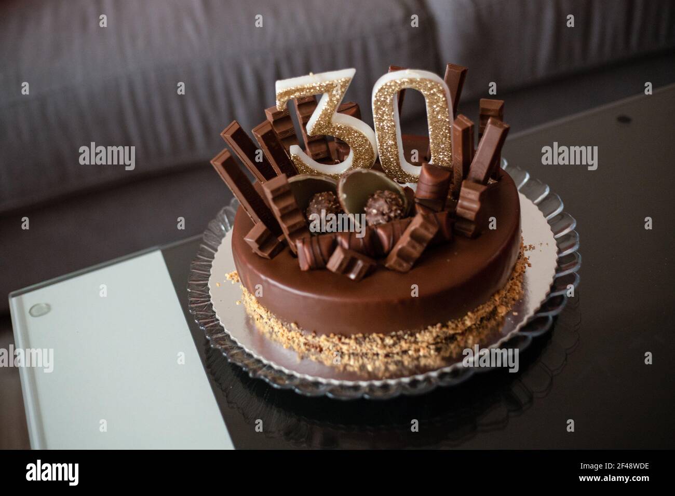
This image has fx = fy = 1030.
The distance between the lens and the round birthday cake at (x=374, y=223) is 72.2 cm.
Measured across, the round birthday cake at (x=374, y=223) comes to 22.7 cm.
